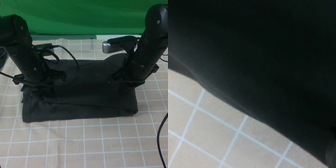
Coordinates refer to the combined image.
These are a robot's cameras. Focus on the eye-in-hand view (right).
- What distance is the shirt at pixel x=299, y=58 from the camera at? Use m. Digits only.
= 0.166
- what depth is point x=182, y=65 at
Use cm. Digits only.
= 19.8
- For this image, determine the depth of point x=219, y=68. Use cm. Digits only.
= 17.6
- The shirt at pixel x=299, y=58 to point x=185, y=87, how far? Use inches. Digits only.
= 4.3
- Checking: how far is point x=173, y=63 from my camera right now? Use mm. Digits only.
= 201
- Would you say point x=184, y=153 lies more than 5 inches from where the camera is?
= Yes
